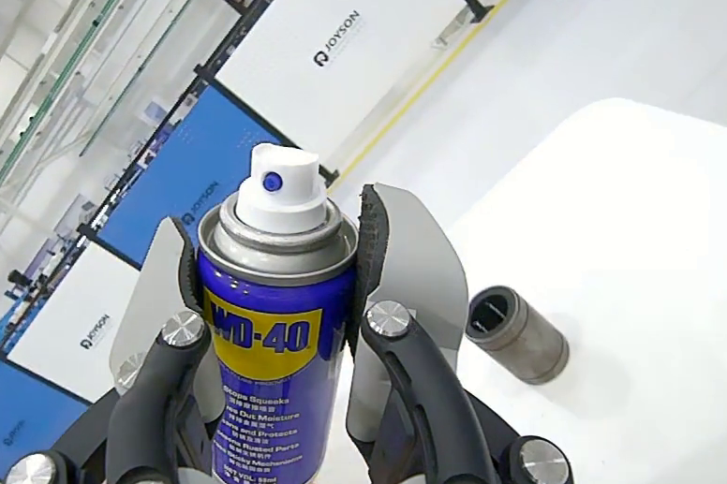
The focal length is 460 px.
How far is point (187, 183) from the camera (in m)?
3.001
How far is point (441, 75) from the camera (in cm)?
278.7
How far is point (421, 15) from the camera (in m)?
2.663
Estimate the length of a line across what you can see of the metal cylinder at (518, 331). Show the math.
True size: about 5.0 cm
Edges: (496, 360), (536, 310)
Size in the image = sqrt((536 - 496)^2 + (360 - 310)^2) = 64 px
